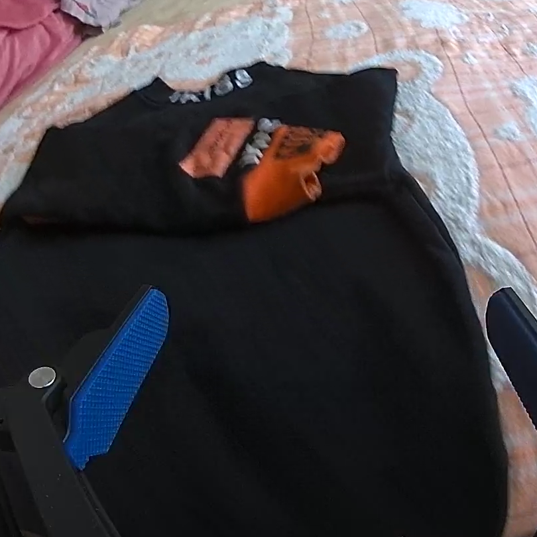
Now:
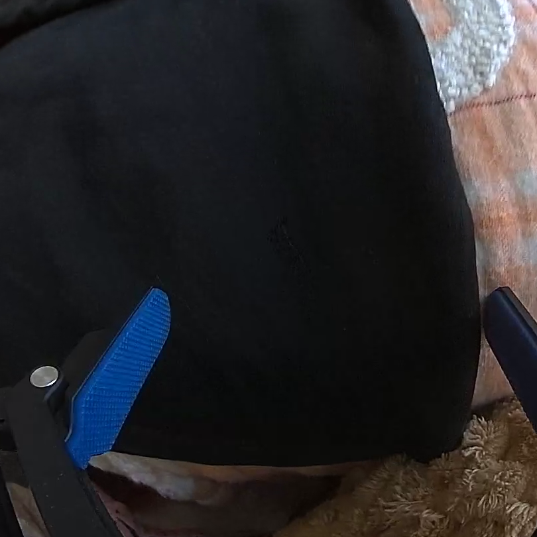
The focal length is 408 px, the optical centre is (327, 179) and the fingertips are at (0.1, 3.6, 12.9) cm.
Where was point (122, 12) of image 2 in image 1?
[218, 260]
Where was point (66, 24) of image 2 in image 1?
[158, 251]
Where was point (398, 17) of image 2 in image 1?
[465, 315]
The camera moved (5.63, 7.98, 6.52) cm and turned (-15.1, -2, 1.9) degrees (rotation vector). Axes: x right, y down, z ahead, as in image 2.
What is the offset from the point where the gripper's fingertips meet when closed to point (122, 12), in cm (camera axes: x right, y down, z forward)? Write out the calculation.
Same point in image 1: (218, 260)
Lens distortion: too large to triangulate
Depth ≈ 19.1 cm
Right of the camera ≈ -11.3 cm
Down from the camera ≈ -9.2 cm
From the fingertips = (right, down, depth) − fingertips = (-11.3, -9.2, 19.1) − (0.1, 3.6, 12.9) = (-11.4, -12.8, 6.2) cm
Would the fingertips close on that exact spot? no
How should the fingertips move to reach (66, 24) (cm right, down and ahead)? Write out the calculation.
Same point in image 1: (158, 251)
Lens distortion: too large to triangulate
Depth ≈ 20.0 cm
Right of the camera ≈ -16.1 cm
Down from the camera ≈ -9.6 cm
From the fingertips = (right, down, depth) − fingertips = (-16.1, -9.6, 20.0) − (0.1, 3.6, 12.9) = (-16.2, -13.2, 7.1) cm
Would the fingertips close on that exact spot? no
